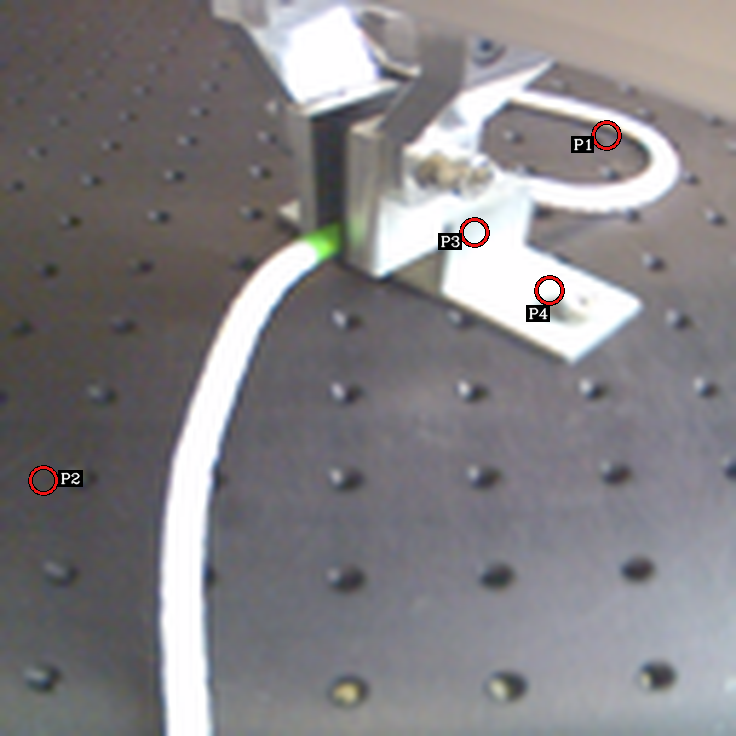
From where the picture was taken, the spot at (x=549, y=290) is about 17.3 cm away.
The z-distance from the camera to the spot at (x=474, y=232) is 16.4 cm.
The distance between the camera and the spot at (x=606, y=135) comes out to 23.2 cm.
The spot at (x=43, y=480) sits 14.0 cm from the camera.
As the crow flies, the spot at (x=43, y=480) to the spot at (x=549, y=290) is 11.7 cm.
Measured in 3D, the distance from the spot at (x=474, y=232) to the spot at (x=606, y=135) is 10.5 cm.
